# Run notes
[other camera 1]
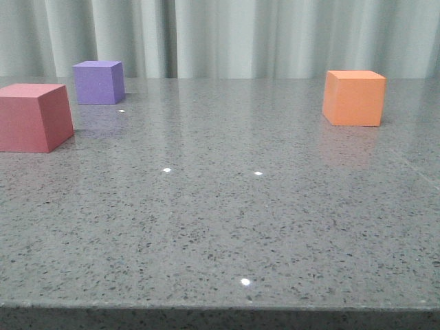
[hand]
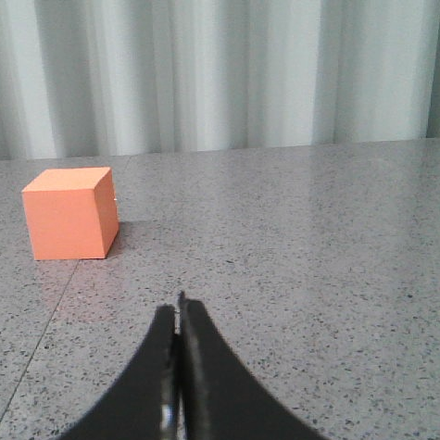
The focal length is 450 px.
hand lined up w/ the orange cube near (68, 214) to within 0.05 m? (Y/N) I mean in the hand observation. N
